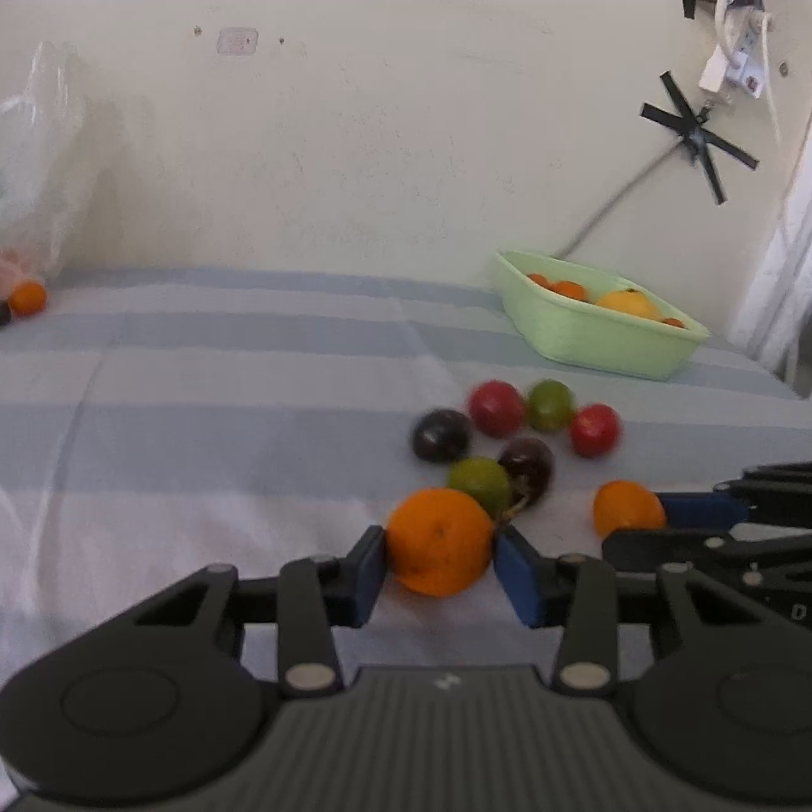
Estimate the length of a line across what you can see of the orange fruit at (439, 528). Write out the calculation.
Real span ≈ 3.4 cm
Endpoints: (439, 488), (439, 596)
Span in the image = 596 - 488 = 108 px
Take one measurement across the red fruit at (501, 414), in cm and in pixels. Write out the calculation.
Real span ≈ 3.0 cm
Endpoints: (475, 388), (517, 429)
Span in the image = √((517 - 475)² + (429 - 388)²) = 59 px
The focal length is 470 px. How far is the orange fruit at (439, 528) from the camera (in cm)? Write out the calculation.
Distance from the camera = focal length · real span / span in the image = 470 · 3.4 / 108 = 14.8 cm
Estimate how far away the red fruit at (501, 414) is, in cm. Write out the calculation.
Distance from the camera = focal length · real span / span in the image = 470 · 3.0 / 59 = 23.9 cm
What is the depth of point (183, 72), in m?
0.25
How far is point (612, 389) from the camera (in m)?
0.33
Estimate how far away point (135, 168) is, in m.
0.29
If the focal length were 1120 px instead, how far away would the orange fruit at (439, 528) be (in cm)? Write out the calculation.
Distance from the camera = focal length · real span / span in the image = 1120 · 3.4 / 108 = 35.3 cm
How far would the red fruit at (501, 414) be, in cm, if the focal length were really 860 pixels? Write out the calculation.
Distance from the camera = focal length · real span / span in the image = 860 · 3.0 / 59 = 43.7 cm
